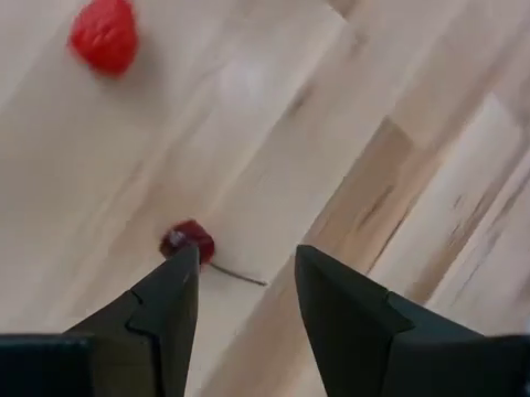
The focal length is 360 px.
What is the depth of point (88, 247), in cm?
14.3
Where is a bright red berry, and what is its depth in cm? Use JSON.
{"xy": [104, 35], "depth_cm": 12.0}
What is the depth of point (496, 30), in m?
0.18
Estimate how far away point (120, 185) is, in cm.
14.3
